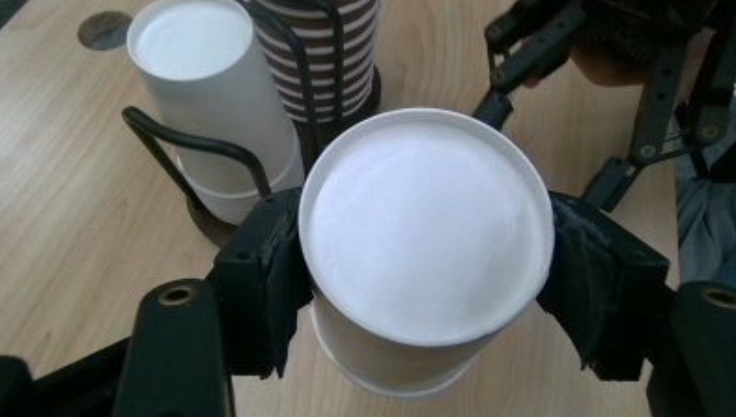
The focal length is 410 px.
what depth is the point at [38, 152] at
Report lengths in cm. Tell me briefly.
It's 31.9 cm away.
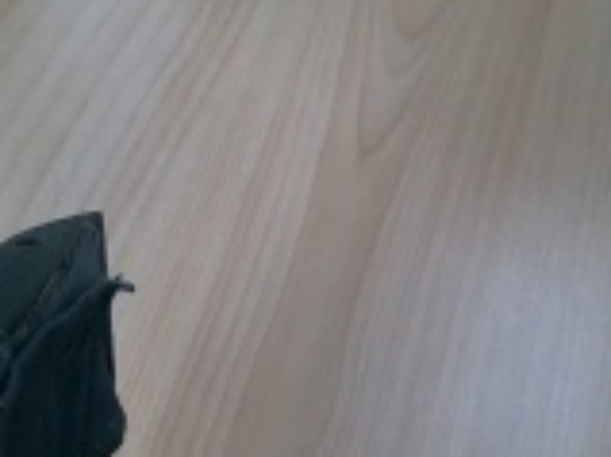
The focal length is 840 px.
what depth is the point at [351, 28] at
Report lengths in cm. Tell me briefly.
It's 25.6 cm away.
